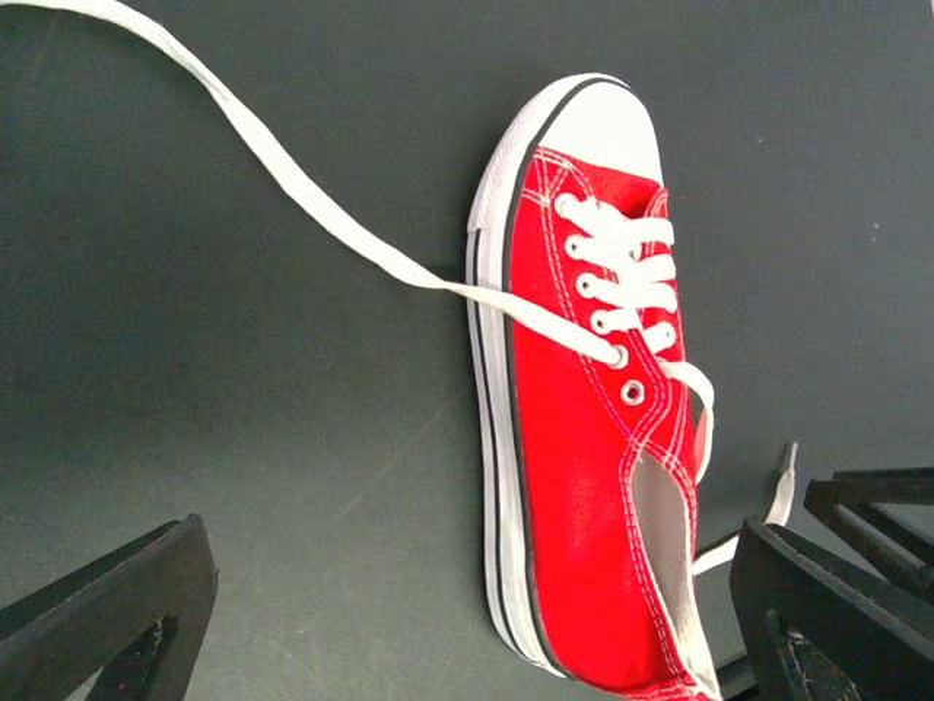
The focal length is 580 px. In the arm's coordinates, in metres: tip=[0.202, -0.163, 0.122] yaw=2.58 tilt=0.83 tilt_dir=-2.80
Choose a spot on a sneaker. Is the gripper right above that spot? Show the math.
Sneaker: pixel (577, 468)
Spot straight below the gripper: (279, 502)
Offset right in the image ≈ 0.096 m
Offset up in the image ≈ 0.011 m
Image right, in the arm's axes = (cos(yaw), sin(yaw)) = (cos(2.58), sin(2.58)) = (-0.846, 0.533)
Image up, in the arm's axes = (-sin(yaw), cos(yaw)) = (-0.533, -0.846)
Move = offset right × image right + offset up × image up = 0.096 × (-0.846, 0.533) + 0.011 × (-0.533, -0.846) = (-0.087, 0.042) m
Target = tip + move = (0.202, -0.163) + (-0.087, 0.042) = (0.115, -0.121) m
Length of the move = √((-0.087)² + 0.042²) = 0.097 m
Lined up (within 0.02 m)? 0.097 ≥ 0.02, so no
